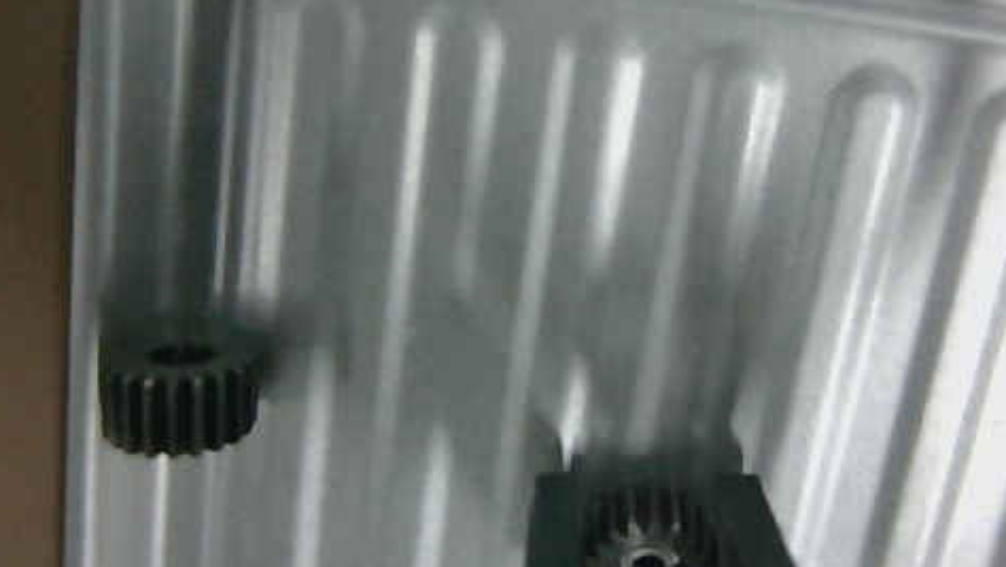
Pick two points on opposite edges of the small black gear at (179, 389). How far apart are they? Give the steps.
Physical span ≈ 1.7 cm
Edge pixels: (177, 340), (182, 452)
Span in the image = sqrt((182 - 177)^2 + (452 - 340)^2) = 112 px
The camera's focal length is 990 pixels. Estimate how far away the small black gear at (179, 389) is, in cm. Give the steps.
Distance = focal length * physical span / span in the image = 990 * 1.7 / 112 = 15.0 cm
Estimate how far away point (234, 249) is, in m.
0.15
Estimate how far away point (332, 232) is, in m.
0.15
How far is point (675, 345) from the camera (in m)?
0.15
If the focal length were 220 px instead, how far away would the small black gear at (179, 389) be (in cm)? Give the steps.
Distance = focal length * physical span / span in the image = 220 * 1.7 / 112 = 3.3 cm
